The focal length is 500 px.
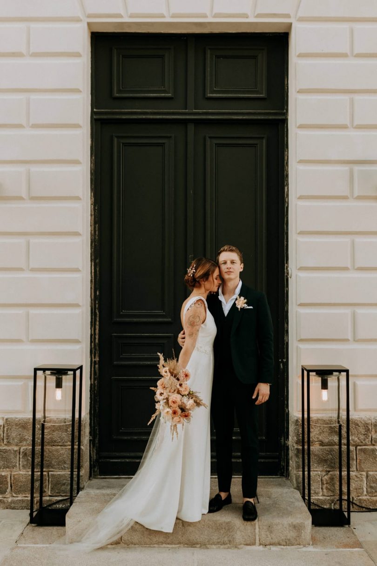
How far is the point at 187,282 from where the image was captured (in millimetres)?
4004

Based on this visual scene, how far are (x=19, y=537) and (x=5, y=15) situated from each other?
4.68m

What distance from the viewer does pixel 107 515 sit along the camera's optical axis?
3.98 metres

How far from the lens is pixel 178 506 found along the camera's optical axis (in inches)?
153

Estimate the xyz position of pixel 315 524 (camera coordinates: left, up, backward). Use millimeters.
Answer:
(-1074, -2046, -4277)

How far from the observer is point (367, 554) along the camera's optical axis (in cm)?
383

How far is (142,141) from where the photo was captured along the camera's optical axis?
5.07 m

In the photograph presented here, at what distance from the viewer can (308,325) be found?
4762 mm

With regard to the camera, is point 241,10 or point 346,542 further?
point 241,10

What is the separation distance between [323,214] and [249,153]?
3.22 feet

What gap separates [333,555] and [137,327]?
8.45 ft

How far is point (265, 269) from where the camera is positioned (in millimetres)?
5012

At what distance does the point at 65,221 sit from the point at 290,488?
3.26m

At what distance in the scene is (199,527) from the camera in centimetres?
393

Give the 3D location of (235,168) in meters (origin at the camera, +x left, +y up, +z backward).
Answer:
(-0.47, 1.15, -5.07)

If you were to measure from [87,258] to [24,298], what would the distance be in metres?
0.70

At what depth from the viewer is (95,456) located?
4.96 m

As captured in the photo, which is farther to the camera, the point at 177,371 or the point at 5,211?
the point at 5,211

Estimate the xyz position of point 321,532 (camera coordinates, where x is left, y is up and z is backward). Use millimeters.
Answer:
(-1095, -2055, -4160)

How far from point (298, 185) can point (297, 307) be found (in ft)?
3.80

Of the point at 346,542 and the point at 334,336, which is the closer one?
the point at 346,542
